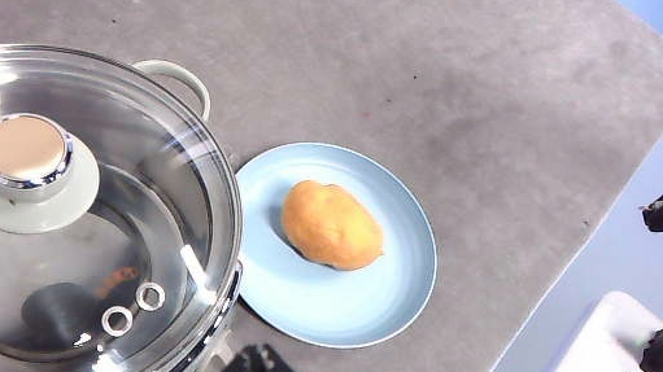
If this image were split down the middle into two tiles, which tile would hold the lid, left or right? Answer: left
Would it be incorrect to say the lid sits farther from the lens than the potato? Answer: yes
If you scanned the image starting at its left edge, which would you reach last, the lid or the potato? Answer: the potato
